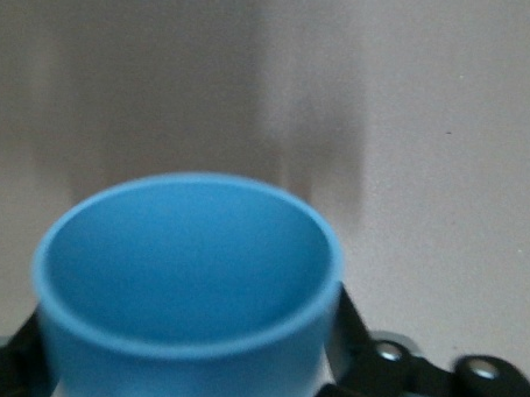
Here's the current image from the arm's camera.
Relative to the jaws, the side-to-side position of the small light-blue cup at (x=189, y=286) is 3mm left.
